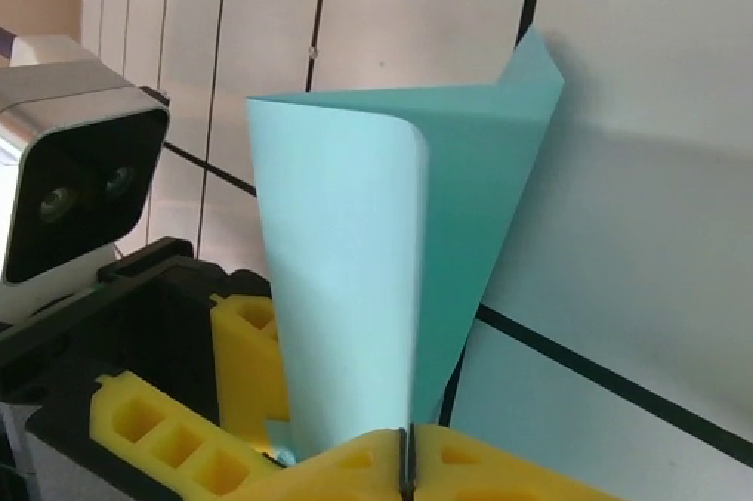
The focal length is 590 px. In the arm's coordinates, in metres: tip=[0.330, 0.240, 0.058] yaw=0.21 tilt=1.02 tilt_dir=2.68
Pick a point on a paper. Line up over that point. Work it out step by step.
Paper: pixel (391, 189)
Where the gripper would land: (586, 418)
Offset right in the picture ≈ -0.002 m
Offset up in the picture ≈ 0.044 m
Picture right, in the arm's axes = (cos(yaw), sin(yaw)) = (cos(0.21), sin(0.21)) = (0.978, 0.208)
Picture up, in the arm's axes = (-sin(yaw), cos(yaw)) = (-0.208, 0.978)
Move = offset right * picture right + offset up * picture up = -0.002 * (0.978, 0.208) + 0.044 * (-0.208, 0.978) = (-0.011, 0.043) m
New position = tip + move = (0.330, 0.240) + (-0.011, 0.043) = (0.319, 0.283) m
Distance to move = sqrt((-0.011)^2 + 0.043^2) = 0.044 m
Lined up to begin with (within 0.02 m)? 0.044 >= 0.02, so no
